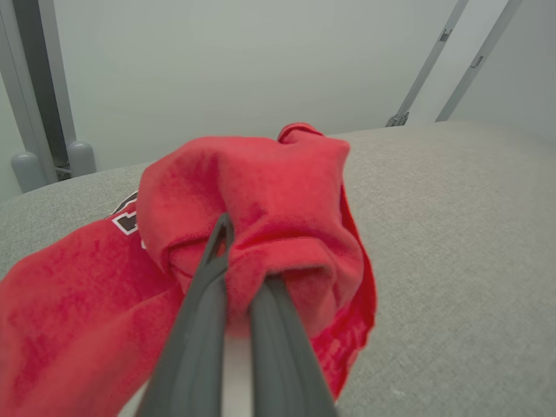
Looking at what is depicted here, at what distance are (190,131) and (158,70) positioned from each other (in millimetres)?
142

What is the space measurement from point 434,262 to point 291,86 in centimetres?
55.0

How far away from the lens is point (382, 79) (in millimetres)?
874

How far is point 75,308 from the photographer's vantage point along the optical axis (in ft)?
0.332

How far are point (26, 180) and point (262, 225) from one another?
1.741ft

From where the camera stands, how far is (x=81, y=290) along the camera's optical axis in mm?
108

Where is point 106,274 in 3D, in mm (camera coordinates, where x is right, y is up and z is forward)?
(-77, -30, 117)

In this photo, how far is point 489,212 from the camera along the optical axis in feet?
1.038

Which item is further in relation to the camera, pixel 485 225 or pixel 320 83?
pixel 320 83

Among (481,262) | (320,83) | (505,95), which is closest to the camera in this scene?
(481,262)

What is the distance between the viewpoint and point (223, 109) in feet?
1.939

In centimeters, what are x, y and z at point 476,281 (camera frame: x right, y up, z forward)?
(14.8, -5.5, 23.0)

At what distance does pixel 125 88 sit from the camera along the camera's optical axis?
43.4 centimetres

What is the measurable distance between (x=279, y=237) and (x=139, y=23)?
0.471 metres

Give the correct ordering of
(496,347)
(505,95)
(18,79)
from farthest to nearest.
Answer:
(505,95), (18,79), (496,347)

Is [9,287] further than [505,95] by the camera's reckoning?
No

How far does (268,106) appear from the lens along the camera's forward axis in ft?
2.177

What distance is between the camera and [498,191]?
362 millimetres

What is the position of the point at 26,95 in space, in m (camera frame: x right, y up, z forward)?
(-0.357, 0.162, 0.349)

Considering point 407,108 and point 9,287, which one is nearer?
point 9,287

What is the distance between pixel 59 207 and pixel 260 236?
0.210m

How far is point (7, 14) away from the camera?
28.6 cm

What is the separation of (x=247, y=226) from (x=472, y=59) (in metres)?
1.112
